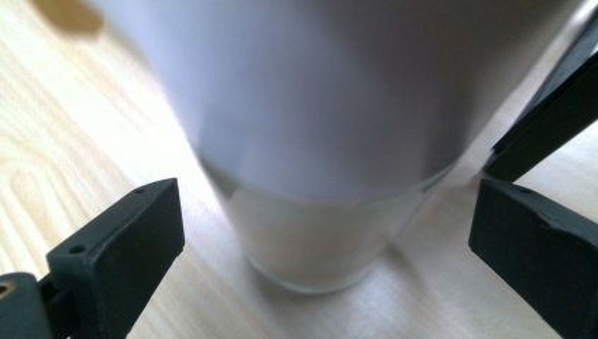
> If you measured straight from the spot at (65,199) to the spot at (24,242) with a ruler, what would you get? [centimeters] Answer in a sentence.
In the real scene, the spot at (65,199) and the spot at (24,242) are separated by 2.6 centimeters, point to point.
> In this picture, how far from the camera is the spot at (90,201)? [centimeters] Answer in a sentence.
The z-distance from the camera to the spot at (90,201) is 16.3 centimeters.
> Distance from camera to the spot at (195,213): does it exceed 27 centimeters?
no
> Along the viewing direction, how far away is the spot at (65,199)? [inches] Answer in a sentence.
The estimated depth of the spot at (65,199) from the camera is 6.5 inches.
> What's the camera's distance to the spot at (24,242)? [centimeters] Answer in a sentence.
The camera sees the spot at (24,242) at a depth of 15.5 centimeters.
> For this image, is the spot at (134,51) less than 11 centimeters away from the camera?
no
